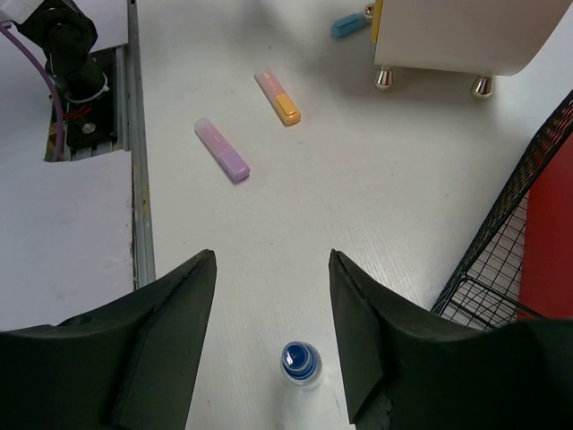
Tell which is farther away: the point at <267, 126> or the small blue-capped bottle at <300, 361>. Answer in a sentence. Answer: The point at <267, 126>, it's more distant.
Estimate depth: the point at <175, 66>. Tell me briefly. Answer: Estimated at 555 mm.
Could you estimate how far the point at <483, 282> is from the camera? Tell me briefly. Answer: 348 mm, roughly.
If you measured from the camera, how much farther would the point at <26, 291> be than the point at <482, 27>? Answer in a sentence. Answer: The point at <26, 291> is farther by 56 mm.
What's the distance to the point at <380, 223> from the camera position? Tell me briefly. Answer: Around 391 mm.
